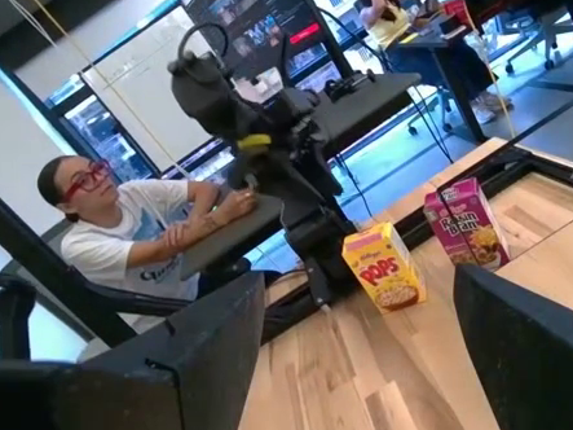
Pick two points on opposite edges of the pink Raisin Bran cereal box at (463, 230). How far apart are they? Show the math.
Actual span ~ 7.7 cm
Edges: (440, 241), (493, 217)
Span in the image = sqrt((493 - 440)**2 + (241 - 217)**2) = 58 px
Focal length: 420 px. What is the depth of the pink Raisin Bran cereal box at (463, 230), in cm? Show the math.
Depth = focal length * actual span / span in the image = 420 * 7.7 / 58 = 55.8 cm
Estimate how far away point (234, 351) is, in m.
0.082
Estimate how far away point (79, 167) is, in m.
1.237
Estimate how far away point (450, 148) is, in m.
2.851
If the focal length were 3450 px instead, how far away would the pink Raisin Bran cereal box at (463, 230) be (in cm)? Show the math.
Depth = focal length * actual span / span in the image = 3450 * 7.7 / 58 = 458.0 cm
